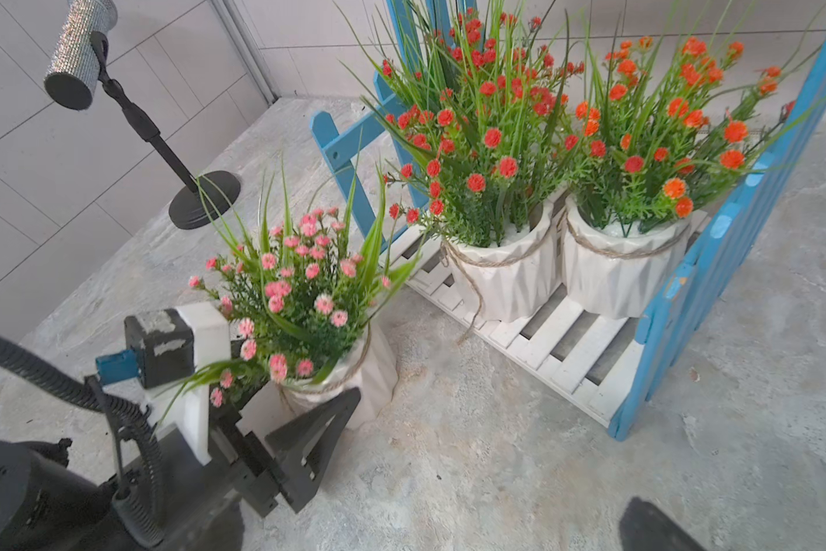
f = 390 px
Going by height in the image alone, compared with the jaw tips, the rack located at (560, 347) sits higher.
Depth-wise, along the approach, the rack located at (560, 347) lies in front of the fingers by 8.3 in.
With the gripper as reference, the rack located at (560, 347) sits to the right.
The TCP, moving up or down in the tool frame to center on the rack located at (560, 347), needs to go 3.9 in down.
